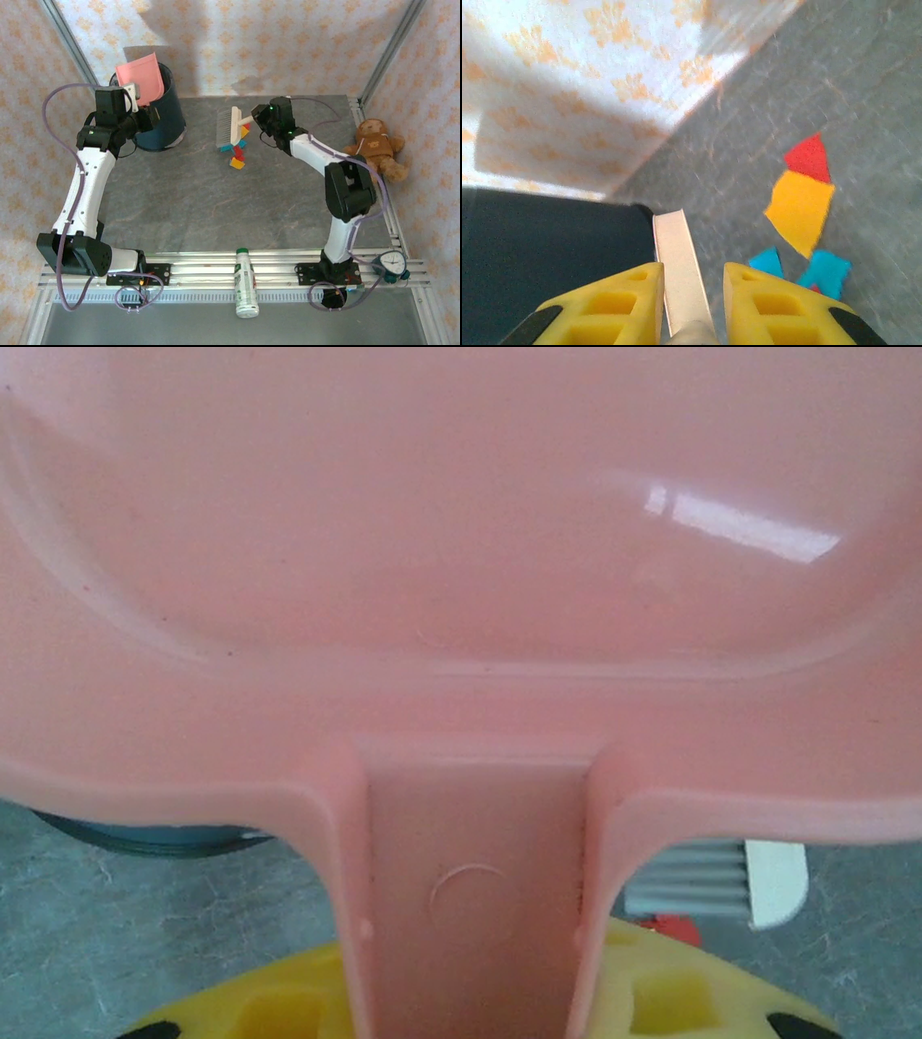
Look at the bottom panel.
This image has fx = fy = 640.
Query: As seen in the photo, which lies farther from the camera: the spot at pixel column 629, row 582 or the spot at pixel column 49, row 860?
Result: The spot at pixel column 49, row 860, by depth.
Query: Based on this photo, what's the distance between the spot at pixel column 69, row 365 and the pink dustpan at pixel column 472, row 562?
Result: About 5.5 cm.
Query: the depth at the pink dustpan at pixel column 472, row 562?
Result: Somewhere near 8.1 cm.
Query: What's the camera's distance to the spot at pixel column 69, row 365?
Result: I'd say 7.9 cm.
Query: What depth does the camera see the spot at pixel column 831, row 896 at?
Result: 50.8 cm from the camera.
Query: What's the depth of the spot at pixel column 169, row 1031 in this frame?
Result: I'd say 6.0 cm.
Query: Estimate the camera's range to the spot at pixel column 81, row 370.
Result: 7.9 cm from the camera.
Query: The spot at pixel column 831, row 896 is how far from the spot at pixel column 169, row 1031?
Result: Best guess: 57.2 cm.
